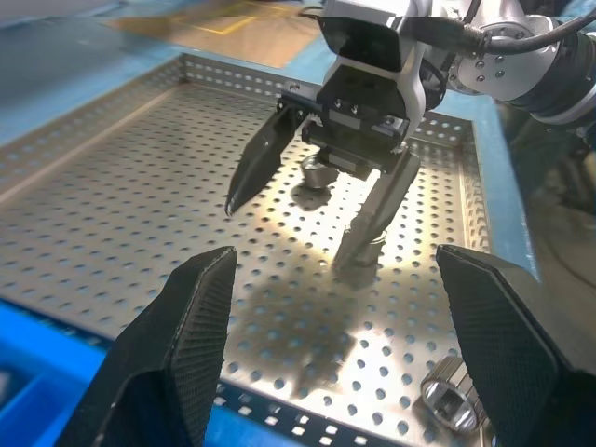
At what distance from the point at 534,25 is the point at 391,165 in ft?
0.446

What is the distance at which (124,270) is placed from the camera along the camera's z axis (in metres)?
0.265

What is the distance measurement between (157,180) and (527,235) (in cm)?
34.8

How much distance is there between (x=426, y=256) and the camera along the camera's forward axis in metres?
0.307

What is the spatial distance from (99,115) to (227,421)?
35.6 centimetres

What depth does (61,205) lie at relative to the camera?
31.1cm

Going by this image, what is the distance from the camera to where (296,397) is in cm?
20.9

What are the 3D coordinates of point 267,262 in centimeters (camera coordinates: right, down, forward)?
(-2.4, 2.8, 28.7)

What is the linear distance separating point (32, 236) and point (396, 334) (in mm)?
283

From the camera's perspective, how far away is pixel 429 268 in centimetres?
29.8

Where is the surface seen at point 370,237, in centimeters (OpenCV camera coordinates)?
(3.8, 0.5, 19.4)

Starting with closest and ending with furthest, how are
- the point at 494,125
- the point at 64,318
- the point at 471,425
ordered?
the point at 471,425 < the point at 64,318 < the point at 494,125

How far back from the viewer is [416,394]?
0.216m

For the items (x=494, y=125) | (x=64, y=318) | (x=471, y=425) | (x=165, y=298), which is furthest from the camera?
(x=494, y=125)

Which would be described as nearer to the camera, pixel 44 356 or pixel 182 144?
pixel 44 356

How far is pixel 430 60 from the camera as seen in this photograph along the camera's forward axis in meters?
0.229

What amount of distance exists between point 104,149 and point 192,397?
0.377m

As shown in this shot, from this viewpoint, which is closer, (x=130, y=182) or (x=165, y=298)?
(x=165, y=298)

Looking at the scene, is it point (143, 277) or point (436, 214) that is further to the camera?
point (436, 214)

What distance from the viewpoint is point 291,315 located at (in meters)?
0.251

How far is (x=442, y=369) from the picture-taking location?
213 millimetres

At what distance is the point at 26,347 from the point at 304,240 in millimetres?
199

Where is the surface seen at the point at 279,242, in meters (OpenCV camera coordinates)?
(-0.015, 0.013, 0.305)
